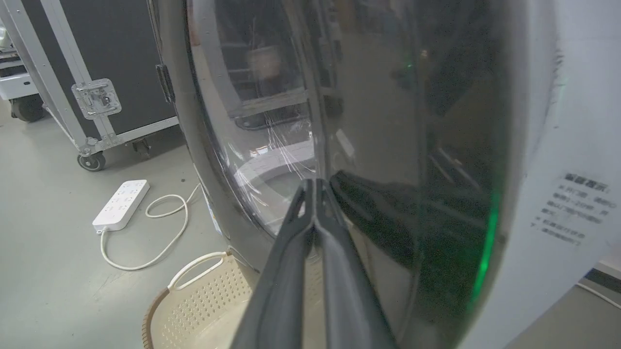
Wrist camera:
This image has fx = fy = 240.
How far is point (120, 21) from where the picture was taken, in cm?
~79.2 cm

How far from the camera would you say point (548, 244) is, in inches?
~6.0 in

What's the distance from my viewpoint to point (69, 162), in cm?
~109.2 cm

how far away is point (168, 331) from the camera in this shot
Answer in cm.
~41.4 cm

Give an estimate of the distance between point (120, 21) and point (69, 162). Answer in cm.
~74.7 cm

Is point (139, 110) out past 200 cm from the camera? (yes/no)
no

